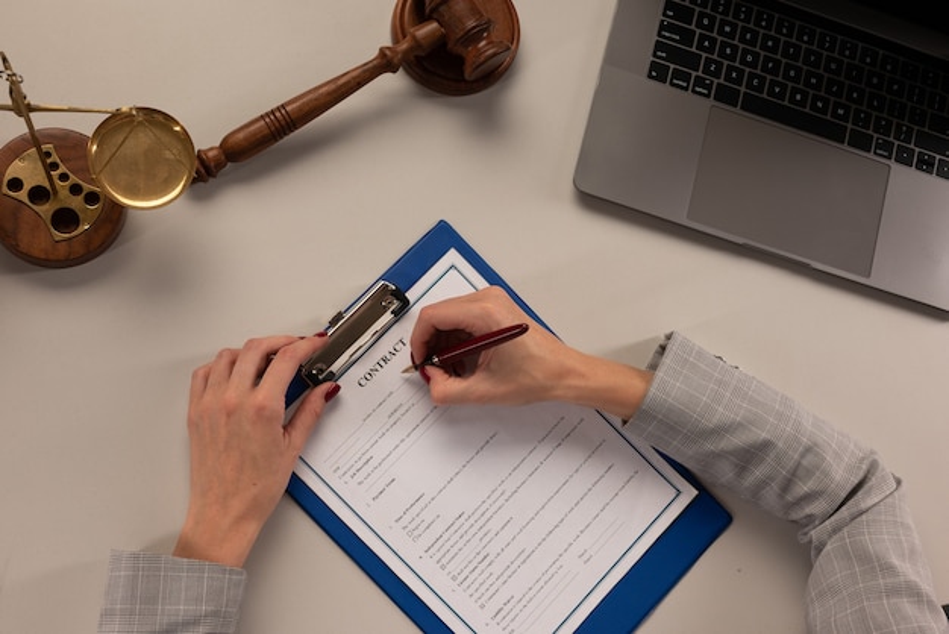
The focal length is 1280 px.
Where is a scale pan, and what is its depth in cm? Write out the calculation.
Pixel: (141, 158)
Edge pixels: (91, 137), (193, 178)
Apparent size = √((193 − 91)² + (178 − 137)²) = 110 px
True size ≈ 8.1 cm
Distance from the camera = focal length × true size / apparent size = 1280 × 8.1 / 110 = 94.3 cm
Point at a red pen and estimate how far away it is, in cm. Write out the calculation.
Pixel: (470, 348)
Edge pixels: (402, 372), (526, 326)
Apparent size = √((526 − 402)² + (372 − 326)²) = 132 px
True size ≈ 10.2 cm
Distance from the camera = focal length × true size / apparent size = 1280 × 10.2 / 132 = 98.9 cm
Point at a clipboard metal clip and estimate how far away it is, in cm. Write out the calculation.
Pixel: (355, 332)
Edge pixels: (306, 381), (397, 288)
Apparent size = √((397 − 306)² + (381 − 288)²) = 130 px
True size ≈ 10.5 cm
Distance from the camera = focal length × true size / apparent size = 1280 × 10.5 / 130 = 103.4 cm
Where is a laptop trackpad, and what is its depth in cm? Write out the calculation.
Pixel: (789, 193)
Edge pixels: (701, 156), (878, 228)
Apparent size = √((878 − 701)² + (228 − 156)²) = 191 px
True size ≈ 16.2 cm
Distance from the camera = focal length × true size / apparent size = 1280 × 16.2 / 191 = 108.6 cm
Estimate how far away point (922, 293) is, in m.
1.101
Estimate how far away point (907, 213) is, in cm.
110.5
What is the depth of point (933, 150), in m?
1.111
